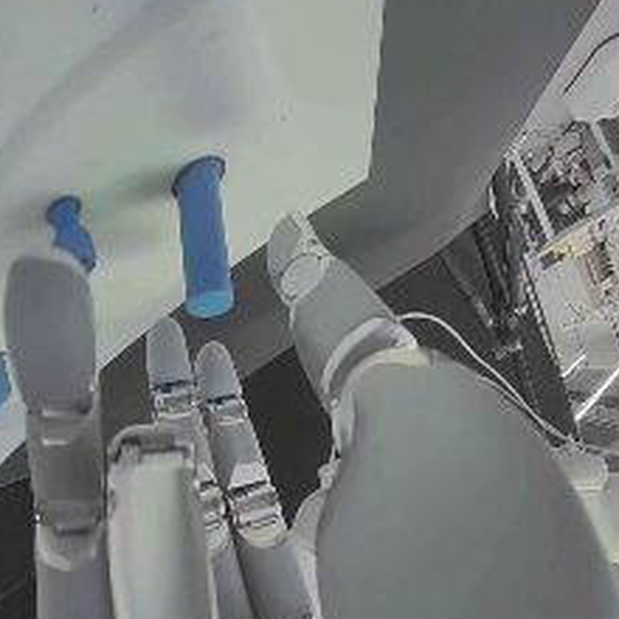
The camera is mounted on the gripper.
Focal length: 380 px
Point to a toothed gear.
I can't answer that: there isn't a toothed gear in the photo.

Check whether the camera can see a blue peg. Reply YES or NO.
YES

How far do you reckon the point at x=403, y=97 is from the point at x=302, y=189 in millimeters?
~66 mm

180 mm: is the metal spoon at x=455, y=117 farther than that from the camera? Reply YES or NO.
No metal spoon in view, so I can't say.

